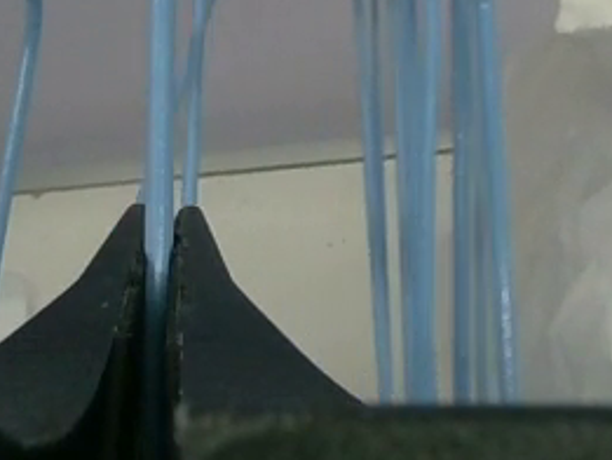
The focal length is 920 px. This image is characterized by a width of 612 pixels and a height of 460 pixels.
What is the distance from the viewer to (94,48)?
646 mm

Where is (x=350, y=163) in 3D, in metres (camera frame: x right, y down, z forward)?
(0.034, -0.054, 0.727)

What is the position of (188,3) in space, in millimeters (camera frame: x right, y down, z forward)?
(-82, -158, 621)

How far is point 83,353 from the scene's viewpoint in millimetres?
83

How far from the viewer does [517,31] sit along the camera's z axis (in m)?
0.666

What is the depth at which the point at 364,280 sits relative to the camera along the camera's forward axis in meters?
0.662

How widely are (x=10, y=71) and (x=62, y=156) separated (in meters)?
0.094

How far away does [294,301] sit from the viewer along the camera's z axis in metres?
0.651

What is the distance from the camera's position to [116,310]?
0.097 meters

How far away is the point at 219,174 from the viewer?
0.721m

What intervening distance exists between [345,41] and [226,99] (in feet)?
0.340

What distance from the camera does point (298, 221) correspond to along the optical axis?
69.3 cm

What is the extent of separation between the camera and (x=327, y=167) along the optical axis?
723 mm

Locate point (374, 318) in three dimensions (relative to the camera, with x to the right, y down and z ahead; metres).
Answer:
(0.043, 0.057, 0.627)

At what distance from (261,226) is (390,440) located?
653 mm

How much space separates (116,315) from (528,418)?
0.063 meters
